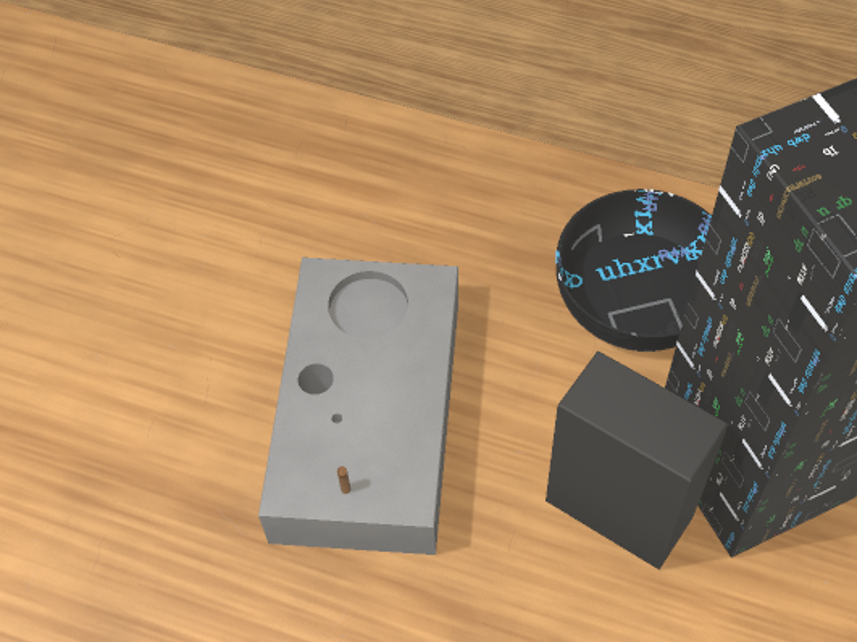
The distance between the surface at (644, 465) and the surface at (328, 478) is 14.4 centimetres.
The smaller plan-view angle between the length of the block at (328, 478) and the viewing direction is 8 deg.
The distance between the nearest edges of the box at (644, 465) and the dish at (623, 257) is 5.2 centimetres.
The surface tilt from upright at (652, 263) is 90 deg.
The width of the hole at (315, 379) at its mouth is 1.7 centimetres.
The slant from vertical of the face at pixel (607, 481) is 0 deg.
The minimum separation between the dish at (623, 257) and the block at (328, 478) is 4.8 centimetres.
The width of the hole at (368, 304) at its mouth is 3.9 centimetres.
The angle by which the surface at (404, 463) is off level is 0 deg.
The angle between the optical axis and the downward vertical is 33 deg.
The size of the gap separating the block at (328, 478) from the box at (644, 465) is 4.9 centimetres.
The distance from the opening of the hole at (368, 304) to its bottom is 0.7 centimetres.
